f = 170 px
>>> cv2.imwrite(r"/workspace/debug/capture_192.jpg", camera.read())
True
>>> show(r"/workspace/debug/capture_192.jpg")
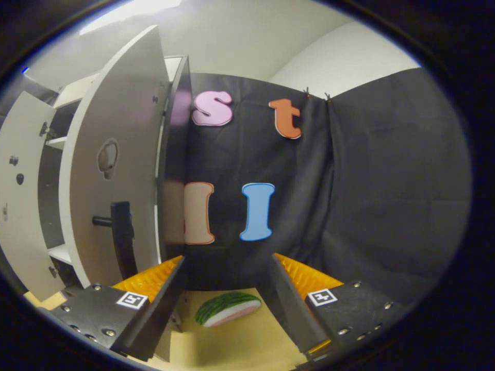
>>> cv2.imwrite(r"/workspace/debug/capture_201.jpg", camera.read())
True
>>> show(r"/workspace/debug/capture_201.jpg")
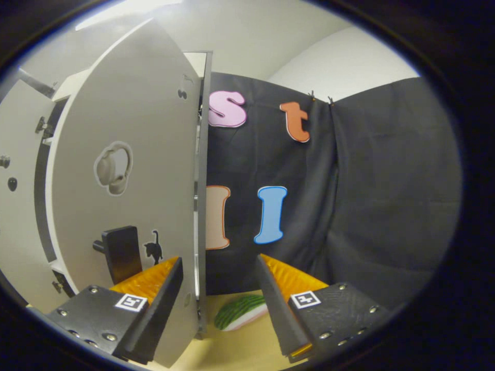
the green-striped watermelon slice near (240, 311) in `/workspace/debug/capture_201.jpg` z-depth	48 cm
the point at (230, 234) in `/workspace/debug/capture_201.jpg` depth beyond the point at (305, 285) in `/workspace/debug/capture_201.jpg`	64 cm
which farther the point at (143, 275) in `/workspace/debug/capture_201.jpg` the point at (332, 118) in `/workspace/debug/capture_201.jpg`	the point at (332, 118) in `/workspace/debug/capture_201.jpg`
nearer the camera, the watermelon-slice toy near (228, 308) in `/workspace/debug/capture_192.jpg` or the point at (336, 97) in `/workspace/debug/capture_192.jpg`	the watermelon-slice toy near (228, 308) in `/workspace/debug/capture_192.jpg`
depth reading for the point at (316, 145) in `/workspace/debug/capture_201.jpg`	89 cm
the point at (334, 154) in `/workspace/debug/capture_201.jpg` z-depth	93 cm
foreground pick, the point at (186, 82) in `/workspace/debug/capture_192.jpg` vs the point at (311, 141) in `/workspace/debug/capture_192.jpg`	the point at (186, 82) in `/workspace/debug/capture_192.jpg`
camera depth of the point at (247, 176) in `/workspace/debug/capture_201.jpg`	74 cm
